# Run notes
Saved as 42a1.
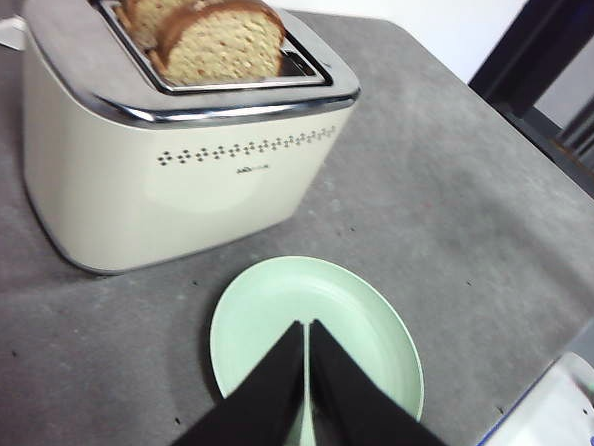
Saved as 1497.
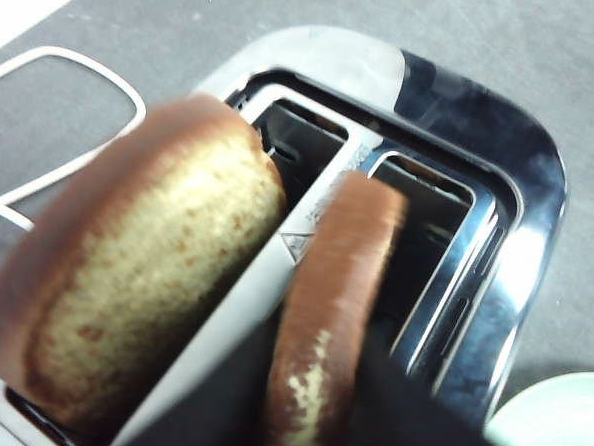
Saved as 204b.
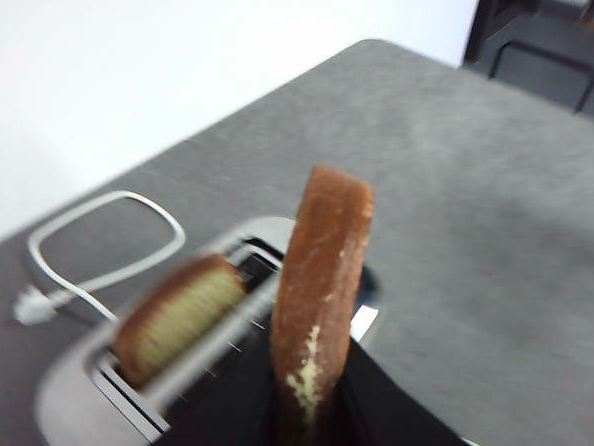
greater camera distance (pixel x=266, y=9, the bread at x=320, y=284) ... pixel x=266, y=9
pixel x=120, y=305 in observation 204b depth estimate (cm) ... 57.1
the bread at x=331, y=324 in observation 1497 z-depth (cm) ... 8.8
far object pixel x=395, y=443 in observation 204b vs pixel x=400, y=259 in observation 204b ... pixel x=400, y=259 in observation 204b
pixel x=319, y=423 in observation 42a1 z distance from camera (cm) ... 10.4
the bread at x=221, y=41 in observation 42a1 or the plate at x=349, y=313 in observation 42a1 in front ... bread
